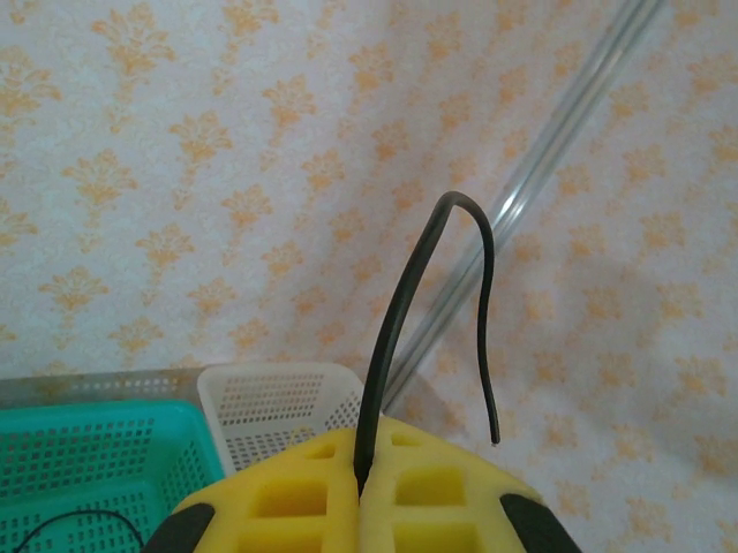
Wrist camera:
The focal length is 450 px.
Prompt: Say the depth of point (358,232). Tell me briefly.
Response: Point (358,232) sits 60.7 cm from the camera.

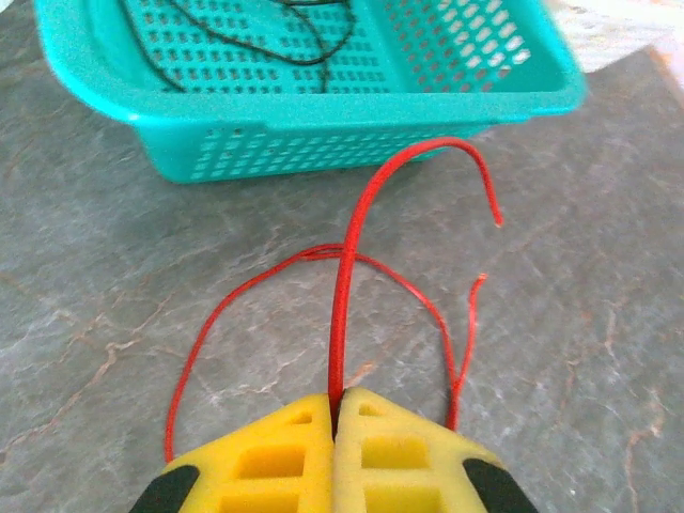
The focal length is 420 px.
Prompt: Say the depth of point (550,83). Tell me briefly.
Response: Point (550,83) sits 24.1 cm from the camera.

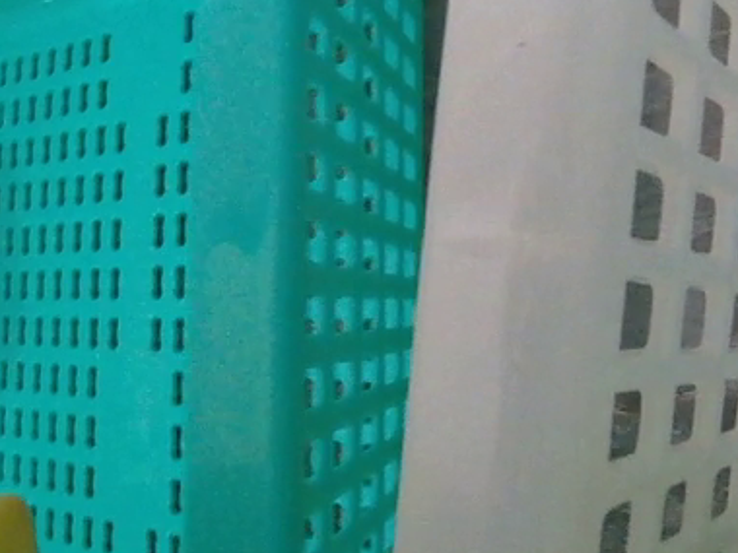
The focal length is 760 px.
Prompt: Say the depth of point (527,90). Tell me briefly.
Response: Point (527,90) sits 6.4 cm from the camera.

